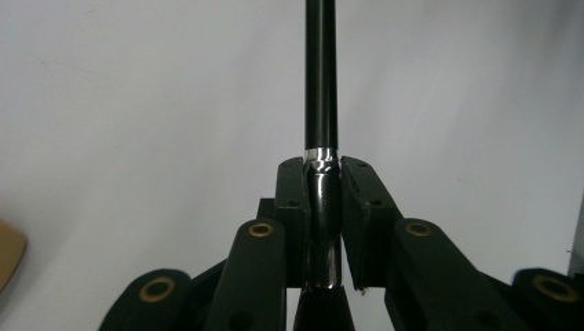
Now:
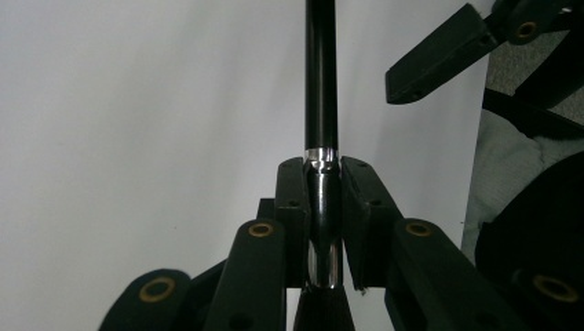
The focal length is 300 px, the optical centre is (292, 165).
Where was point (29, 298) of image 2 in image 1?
[124, 229]
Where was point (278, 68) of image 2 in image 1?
[381, 62]
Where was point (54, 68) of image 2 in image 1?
[179, 38]
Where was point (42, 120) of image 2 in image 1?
[161, 79]
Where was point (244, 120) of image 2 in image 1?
[343, 104]
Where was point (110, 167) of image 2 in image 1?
[213, 127]
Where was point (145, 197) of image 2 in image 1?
[240, 158]
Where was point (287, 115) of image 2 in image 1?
[385, 105]
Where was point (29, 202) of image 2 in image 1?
[139, 145]
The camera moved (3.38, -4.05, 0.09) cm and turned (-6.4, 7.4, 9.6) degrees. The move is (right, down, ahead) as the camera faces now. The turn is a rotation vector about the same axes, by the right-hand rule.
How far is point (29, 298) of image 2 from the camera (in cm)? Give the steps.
In image 1: (124, 229)
Lens distortion: small
With the camera's turn undone = (124, 229) rotated by (6.4, -7.4, -9.6) degrees = (85, 230)
Shift in y = 230 - 298 = -68 px
Pixels from centre = 230 - 165 = 65 px
Depth = (focal length * move down - pixels from centre * move ahead) / shift = (300 * (-4.05) - 65 * 0.09) / (-68) = (-1215 - 5.85) / (-68) = -1220.85 / (-68) = 18.0 cm
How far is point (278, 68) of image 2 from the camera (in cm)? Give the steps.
In image 1: (381, 62)
Lens distortion: small
With the camera's turn undone = (381, 62) rotated by (6.4, -7.4, -9.6) degrees = (322, 16)
Shift in y = 16 - 68 = -52 px
Pixels from centre = 16 - 165 = -149 px
Depth = (focal length * move down - pixels from centre * move ahead) / shift = (300 * (-4.05) - (-149) * 0.09) / (-52) = (-1215 - (-13.41)) / (-52) = -1201.59 / (-52) = 23.1 cm
